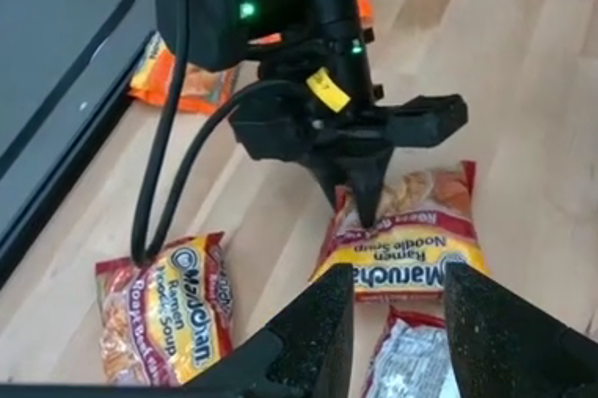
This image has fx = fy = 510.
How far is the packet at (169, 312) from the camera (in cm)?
39.8
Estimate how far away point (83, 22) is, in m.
2.023
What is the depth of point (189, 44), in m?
0.289
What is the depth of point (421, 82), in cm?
49.0
